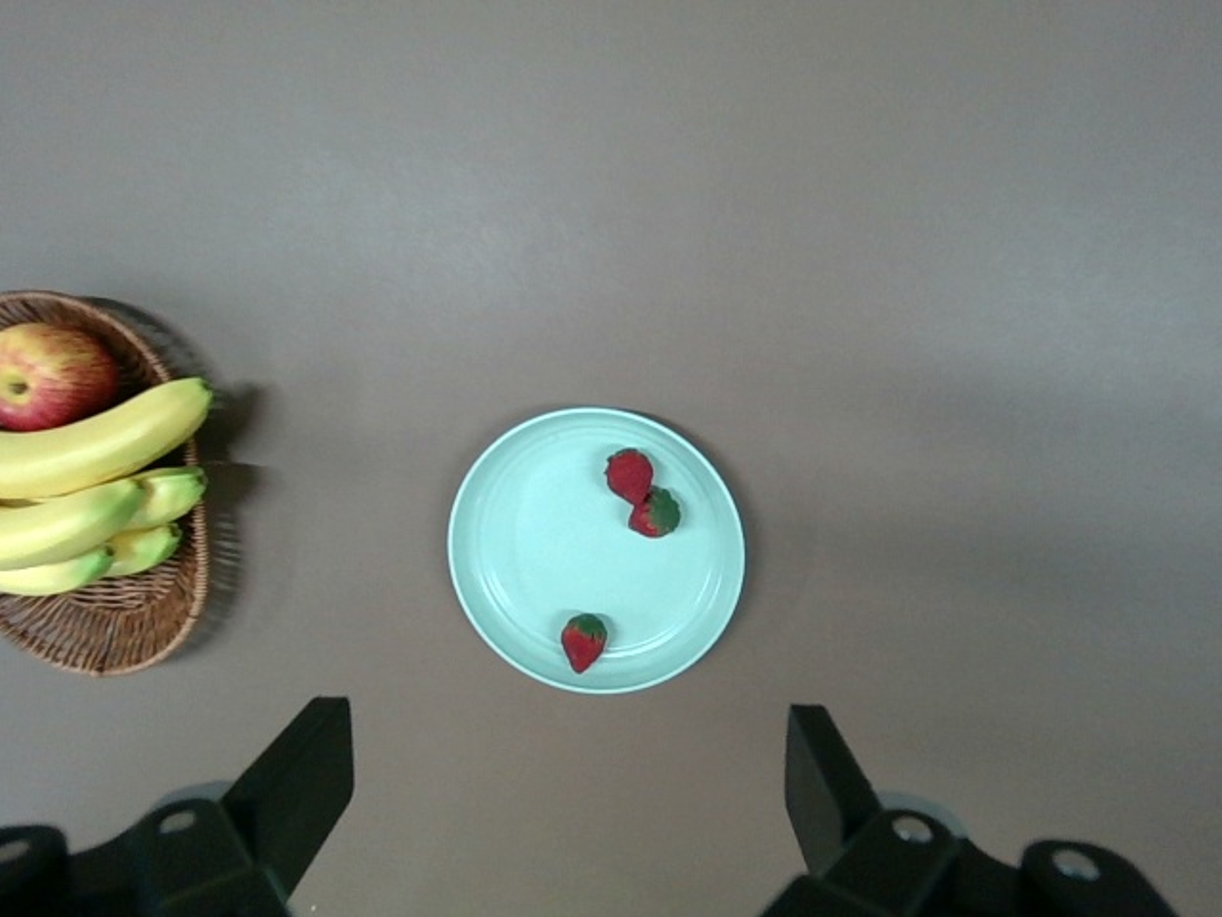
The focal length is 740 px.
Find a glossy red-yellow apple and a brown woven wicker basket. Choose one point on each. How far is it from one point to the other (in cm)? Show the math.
Glossy red-yellow apple: pixel (50, 375), depth: about 46.2 cm
Brown woven wicker basket: pixel (117, 618), depth: about 56.5 cm
Gap in the image plane: about 17.6 cm
Depth gap = 56.5 - 46.2 = 10.3 cm
Straight-line distance = sqrt(gap in the image plane^2 + depth gap^2) = sqrt(17.6^2 + 10.3^2) = 20.4 cm
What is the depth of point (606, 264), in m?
0.476
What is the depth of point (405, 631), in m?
0.550
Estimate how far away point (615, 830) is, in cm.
56.4
